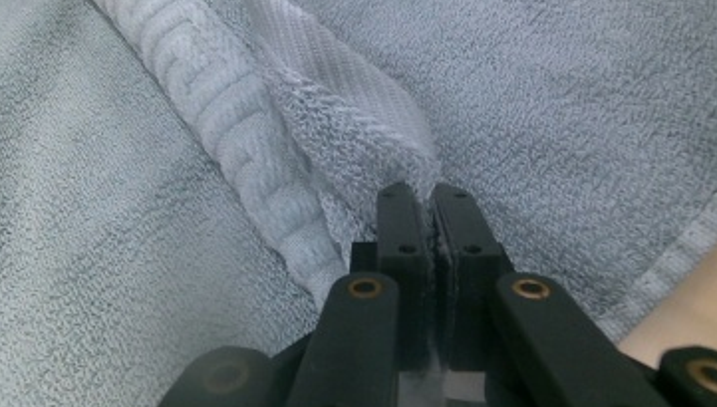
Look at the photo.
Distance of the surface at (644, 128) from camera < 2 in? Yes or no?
no
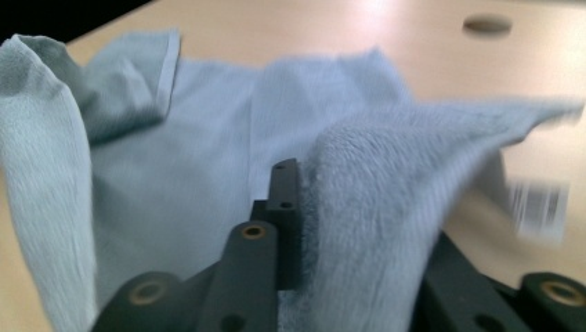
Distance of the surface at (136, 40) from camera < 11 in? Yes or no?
no
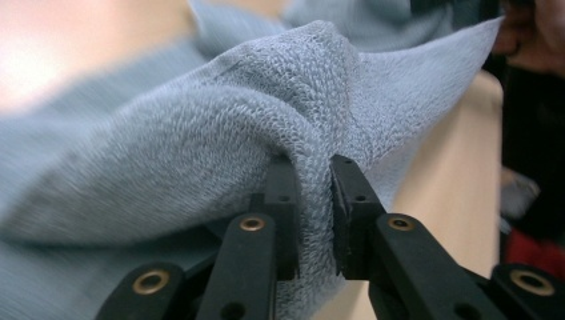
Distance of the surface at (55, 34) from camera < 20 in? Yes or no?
yes
